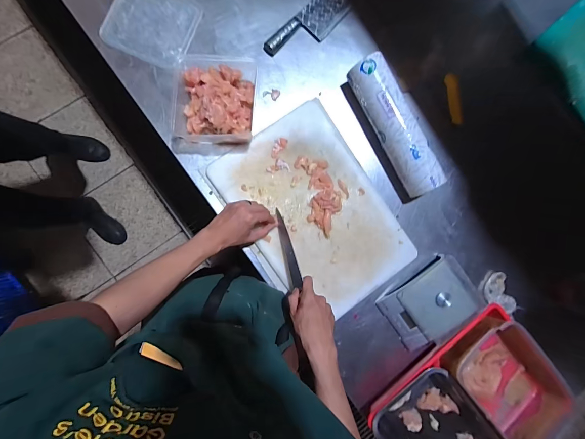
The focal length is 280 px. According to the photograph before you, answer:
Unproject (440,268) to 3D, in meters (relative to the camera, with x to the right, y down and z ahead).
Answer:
(0.338, 0.113, 0.652)

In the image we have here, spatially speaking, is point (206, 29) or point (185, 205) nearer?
point (206, 29)

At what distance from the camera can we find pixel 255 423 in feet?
0.842

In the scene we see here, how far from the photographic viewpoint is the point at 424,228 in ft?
2.263

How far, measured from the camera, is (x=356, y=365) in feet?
2.141

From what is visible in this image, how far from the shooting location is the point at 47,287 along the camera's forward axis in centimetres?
134.5

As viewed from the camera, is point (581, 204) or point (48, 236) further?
point (48, 236)

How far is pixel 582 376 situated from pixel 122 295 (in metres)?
1.081

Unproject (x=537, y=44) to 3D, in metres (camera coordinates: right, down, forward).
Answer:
(0.643, -0.460, 0.749)

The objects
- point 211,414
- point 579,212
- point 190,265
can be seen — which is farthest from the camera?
point 579,212

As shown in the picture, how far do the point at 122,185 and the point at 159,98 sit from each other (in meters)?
0.944

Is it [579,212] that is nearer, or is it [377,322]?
[377,322]

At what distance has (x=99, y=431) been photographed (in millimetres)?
209

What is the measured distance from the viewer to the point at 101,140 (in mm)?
1402

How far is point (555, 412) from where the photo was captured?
2.091 feet

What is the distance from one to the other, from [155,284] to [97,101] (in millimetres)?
1399

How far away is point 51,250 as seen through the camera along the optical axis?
4.294ft

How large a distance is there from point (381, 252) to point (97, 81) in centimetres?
154.1

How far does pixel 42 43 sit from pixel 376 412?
6.593 ft

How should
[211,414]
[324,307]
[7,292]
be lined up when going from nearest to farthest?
[211,414] → [324,307] → [7,292]

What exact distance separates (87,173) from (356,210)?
4.487 feet

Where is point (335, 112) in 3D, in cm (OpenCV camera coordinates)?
(10.3, -25.4, 67.7)

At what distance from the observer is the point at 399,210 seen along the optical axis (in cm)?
68.6
